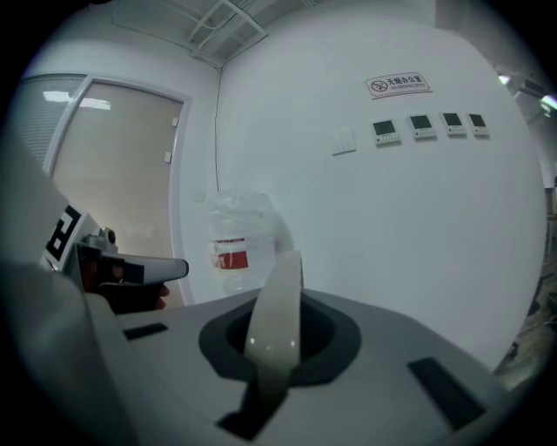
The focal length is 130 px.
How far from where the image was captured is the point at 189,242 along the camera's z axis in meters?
0.865

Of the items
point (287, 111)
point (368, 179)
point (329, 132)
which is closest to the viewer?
point (368, 179)

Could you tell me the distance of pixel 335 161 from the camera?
0.427 meters

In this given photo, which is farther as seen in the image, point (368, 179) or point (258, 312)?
point (368, 179)

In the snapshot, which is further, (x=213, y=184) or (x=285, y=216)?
(x=213, y=184)

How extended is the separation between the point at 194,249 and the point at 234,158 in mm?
728

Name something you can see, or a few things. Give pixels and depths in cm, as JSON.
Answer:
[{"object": "handle strip", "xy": [277, 305], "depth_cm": 6.3}]

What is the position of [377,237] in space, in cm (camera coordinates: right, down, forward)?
(30.8, 5.1, 35.9)

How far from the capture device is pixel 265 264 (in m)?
0.447

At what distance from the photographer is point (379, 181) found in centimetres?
34.9

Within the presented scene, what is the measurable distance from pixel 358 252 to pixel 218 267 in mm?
481

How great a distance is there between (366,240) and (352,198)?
148mm

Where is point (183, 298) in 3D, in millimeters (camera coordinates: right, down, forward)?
(-748, 594, 782)

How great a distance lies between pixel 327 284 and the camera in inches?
17.83

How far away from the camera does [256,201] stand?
0.425 meters

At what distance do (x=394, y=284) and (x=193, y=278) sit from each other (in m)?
1.194

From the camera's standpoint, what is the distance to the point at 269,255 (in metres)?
0.469

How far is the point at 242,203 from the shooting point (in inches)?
16.19
